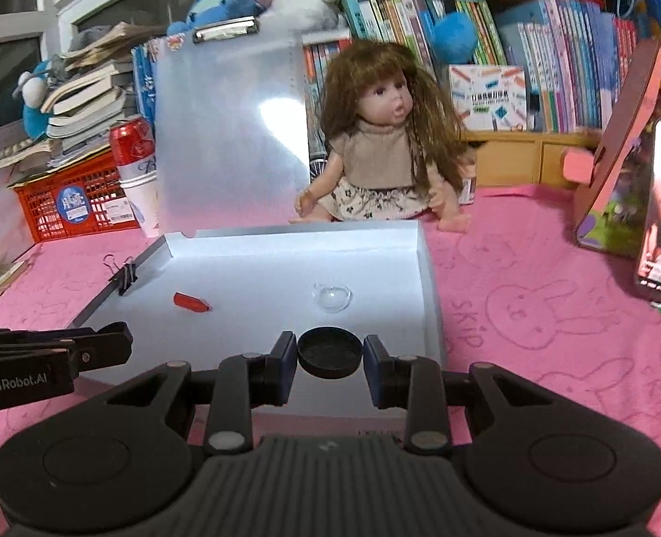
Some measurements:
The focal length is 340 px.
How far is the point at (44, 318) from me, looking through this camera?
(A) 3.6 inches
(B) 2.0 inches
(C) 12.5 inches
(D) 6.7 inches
C
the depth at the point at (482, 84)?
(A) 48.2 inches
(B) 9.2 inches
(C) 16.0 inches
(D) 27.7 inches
C
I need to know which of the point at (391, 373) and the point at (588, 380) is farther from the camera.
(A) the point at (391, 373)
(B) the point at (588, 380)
B
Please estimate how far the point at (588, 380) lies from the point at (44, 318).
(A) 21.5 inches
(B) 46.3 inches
A
